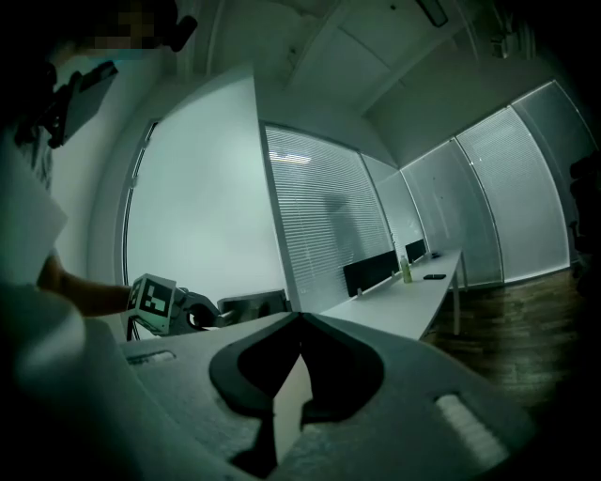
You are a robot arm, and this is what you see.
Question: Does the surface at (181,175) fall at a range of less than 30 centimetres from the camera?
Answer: Nope

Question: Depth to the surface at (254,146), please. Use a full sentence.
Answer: The range from the camera to the surface at (254,146) is 90 centimetres.

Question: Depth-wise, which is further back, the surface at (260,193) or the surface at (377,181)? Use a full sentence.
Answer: Of the surface at (260,193) and the surface at (377,181), the one farther from the camera is the surface at (377,181).

